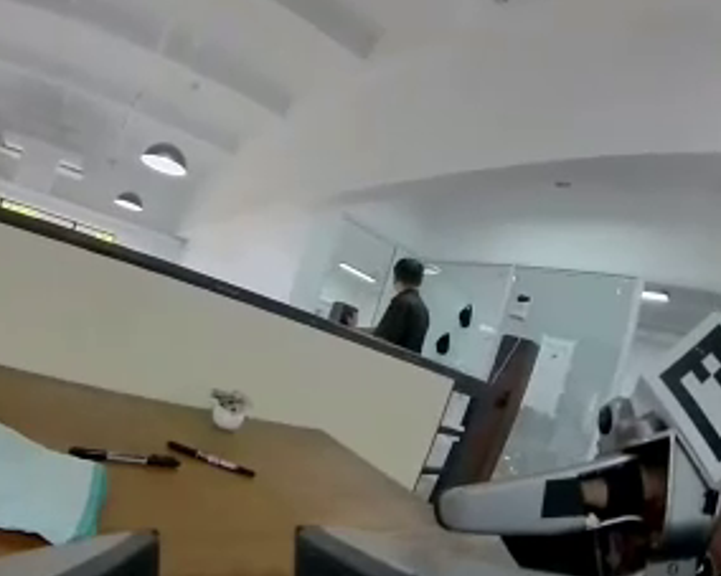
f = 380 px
> distance camera the surface at (366, 282)
(Unit: m) A rough figure will do.
4.7
> Tell me whether the surface at (107, 31) is closer to the camera than the surface at (8, 407).
no
> Camera distance of the surface at (356, 163), in m? A rough figure will do.
3.4
> What's nearer the camera in this picture, the surface at (52, 16) or the surface at (184, 450)?
surface at (184, 450)
> Could you estimate how far the surface at (133, 44) is from the camera, in m? A rough figure will do.
3.4
